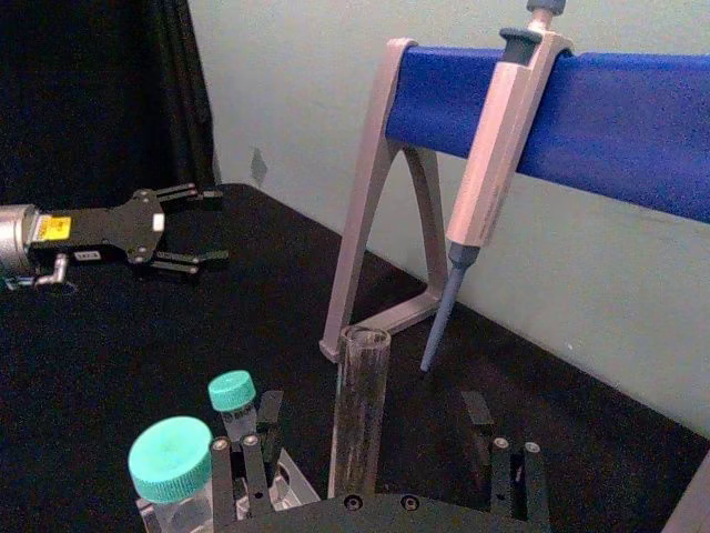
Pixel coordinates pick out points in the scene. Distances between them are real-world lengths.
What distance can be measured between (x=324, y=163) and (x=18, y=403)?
460 millimetres

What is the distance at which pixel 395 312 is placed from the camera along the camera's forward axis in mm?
462

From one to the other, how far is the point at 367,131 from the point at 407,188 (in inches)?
7.22

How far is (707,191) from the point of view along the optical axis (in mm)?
189

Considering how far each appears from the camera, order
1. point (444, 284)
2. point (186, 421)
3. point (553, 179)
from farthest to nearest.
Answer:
point (444, 284)
point (553, 179)
point (186, 421)

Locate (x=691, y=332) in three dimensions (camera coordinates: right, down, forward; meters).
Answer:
(0.255, 0.049, 0.325)

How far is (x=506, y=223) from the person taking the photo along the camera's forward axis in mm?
425

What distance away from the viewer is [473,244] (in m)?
0.259

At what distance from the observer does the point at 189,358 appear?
1.382 feet

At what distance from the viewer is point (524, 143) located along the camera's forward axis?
24.6 centimetres

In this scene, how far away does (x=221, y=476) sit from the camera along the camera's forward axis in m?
0.126

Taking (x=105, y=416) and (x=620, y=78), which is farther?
(x=105, y=416)

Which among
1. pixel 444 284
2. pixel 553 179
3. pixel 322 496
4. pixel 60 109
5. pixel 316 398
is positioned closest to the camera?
pixel 553 179

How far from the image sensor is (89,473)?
31.1 cm

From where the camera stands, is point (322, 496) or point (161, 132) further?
point (161, 132)

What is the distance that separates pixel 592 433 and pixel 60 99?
3.164 ft

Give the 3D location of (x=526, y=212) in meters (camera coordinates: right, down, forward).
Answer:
(0.161, -0.050, 0.404)

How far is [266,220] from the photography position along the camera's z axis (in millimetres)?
723

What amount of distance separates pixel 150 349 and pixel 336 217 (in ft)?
1.102

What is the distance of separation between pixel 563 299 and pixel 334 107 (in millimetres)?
380

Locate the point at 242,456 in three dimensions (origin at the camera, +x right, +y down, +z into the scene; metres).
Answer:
(-0.034, 0.060, 0.136)

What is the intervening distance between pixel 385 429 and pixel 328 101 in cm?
43.8

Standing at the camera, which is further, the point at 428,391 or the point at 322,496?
the point at 428,391
